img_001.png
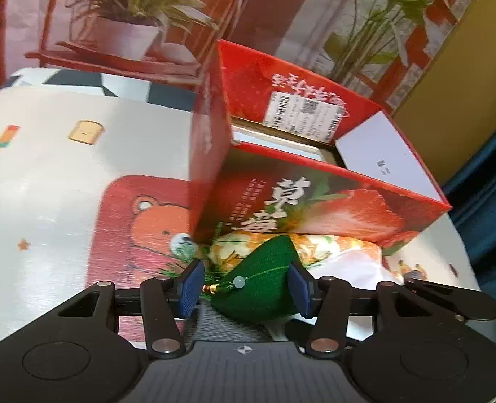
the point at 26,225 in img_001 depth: 18.3 cm
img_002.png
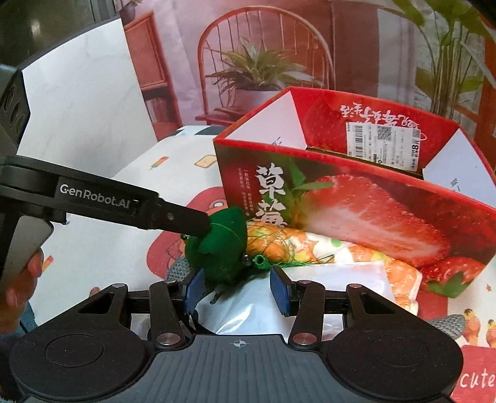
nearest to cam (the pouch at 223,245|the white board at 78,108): the pouch
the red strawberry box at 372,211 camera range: 17.3 cm
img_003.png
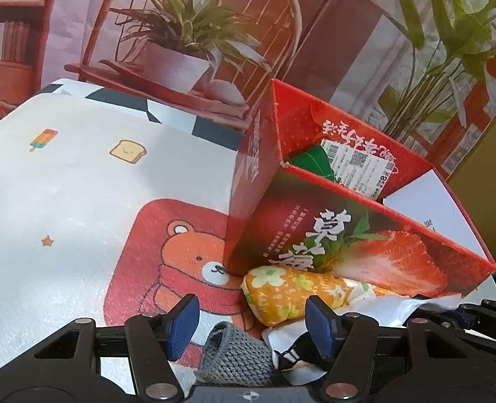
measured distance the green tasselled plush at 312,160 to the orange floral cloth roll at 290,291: 20.8 cm
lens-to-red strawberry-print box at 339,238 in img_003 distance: 23.7 cm
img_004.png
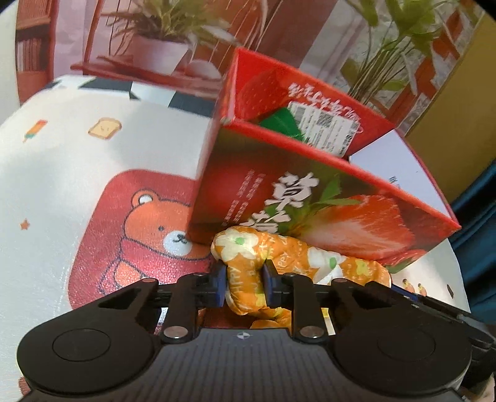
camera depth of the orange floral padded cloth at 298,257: 16.1 cm
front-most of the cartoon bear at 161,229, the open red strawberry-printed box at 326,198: the open red strawberry-printed box
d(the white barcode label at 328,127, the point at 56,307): 40.0 cm
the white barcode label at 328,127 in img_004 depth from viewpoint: 33.0 cm
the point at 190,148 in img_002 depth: 50.9 cm
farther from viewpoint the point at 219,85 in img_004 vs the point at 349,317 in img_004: the point at 219,85 in img_004
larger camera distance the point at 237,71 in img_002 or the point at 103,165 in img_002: the point at 103,165 in img_002
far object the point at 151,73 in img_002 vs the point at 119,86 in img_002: the point at 119,86 in img_002
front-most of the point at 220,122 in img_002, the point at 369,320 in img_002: the point at 369,320 in img_002
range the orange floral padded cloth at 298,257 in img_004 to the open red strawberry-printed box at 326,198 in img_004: 4.6 cm
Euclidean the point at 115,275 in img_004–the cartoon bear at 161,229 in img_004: 6.0 cm
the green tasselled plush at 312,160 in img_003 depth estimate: 38.9 cm
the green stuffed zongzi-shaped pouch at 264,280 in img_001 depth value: 15.1 cm
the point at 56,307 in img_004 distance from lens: 11.9 cm
